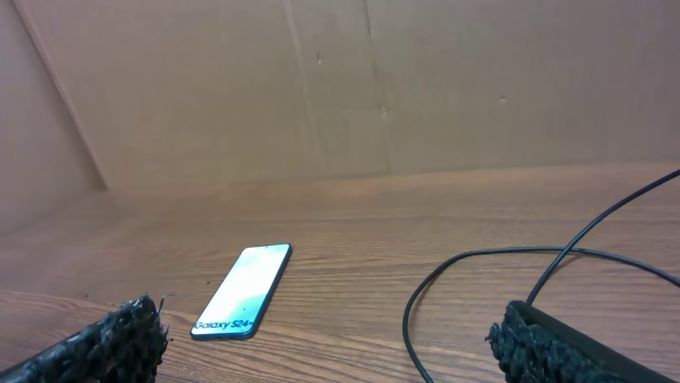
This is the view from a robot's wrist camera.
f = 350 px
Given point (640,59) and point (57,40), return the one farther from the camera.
point (57,40)
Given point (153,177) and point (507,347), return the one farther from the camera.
point (153,177)
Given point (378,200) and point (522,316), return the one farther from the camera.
point (378,200)
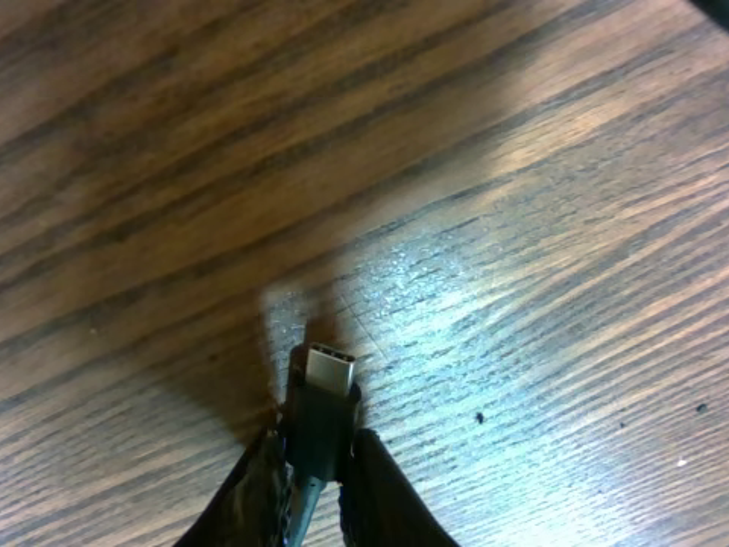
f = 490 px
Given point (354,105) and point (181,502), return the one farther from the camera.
point (181,502)
